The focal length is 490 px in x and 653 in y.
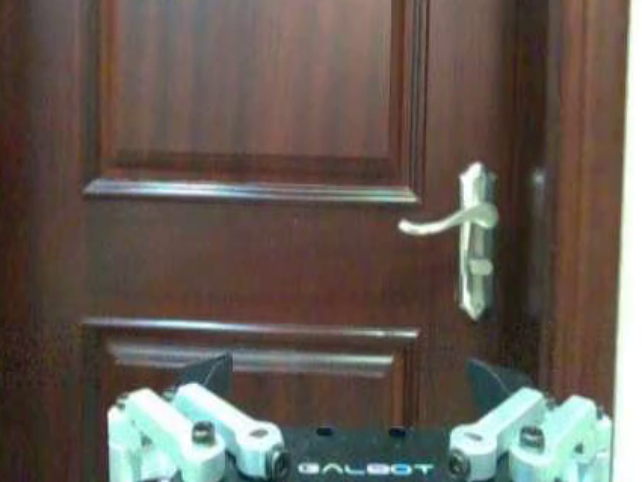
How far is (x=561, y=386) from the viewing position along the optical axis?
0.532 meters

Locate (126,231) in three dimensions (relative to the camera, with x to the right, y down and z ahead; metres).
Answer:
(-0.262, -0.010, 0.668)

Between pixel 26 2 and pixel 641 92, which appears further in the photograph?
pixel 26 2

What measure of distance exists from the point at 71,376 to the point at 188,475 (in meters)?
0.637

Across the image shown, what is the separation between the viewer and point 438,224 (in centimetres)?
59.9

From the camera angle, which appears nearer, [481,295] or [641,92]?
[641,92]

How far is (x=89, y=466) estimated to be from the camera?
69.5cm

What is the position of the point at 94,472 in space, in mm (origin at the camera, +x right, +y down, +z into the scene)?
(-312, 238, 694)

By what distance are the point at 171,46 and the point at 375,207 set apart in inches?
12.46

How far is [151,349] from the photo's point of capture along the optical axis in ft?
2.227

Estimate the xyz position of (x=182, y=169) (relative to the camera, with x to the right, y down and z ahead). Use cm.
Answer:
(-18.5, -7.2, 66.1)

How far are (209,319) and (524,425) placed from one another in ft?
1.874

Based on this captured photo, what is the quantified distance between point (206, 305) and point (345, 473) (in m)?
0.560

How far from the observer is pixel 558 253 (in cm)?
52.9

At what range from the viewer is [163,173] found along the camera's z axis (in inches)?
26.06

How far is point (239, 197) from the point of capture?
0.659 meters

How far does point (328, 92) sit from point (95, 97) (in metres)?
0.313

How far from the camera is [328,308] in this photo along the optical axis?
2.175 feet

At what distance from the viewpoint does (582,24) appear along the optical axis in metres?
0.512

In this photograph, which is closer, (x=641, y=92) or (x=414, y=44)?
(x=641, y=92)

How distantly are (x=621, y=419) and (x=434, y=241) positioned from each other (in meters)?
0.258
